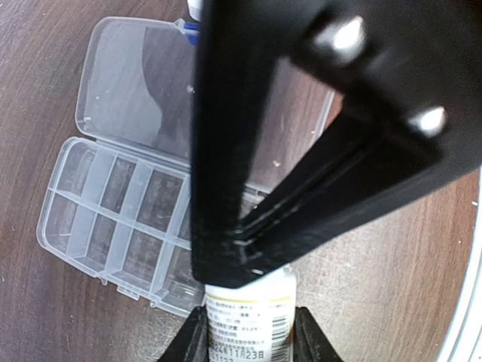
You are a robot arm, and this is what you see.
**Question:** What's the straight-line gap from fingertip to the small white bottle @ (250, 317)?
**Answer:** 25mm

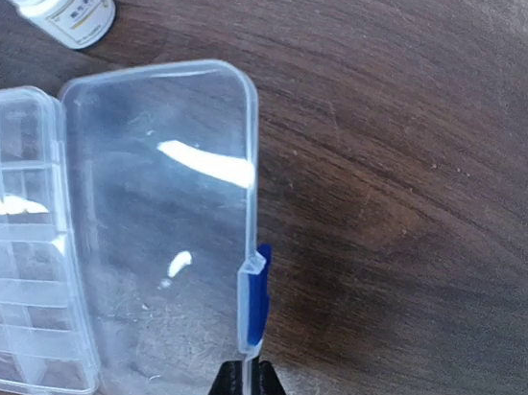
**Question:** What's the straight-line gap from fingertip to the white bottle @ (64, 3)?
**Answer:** 158mm

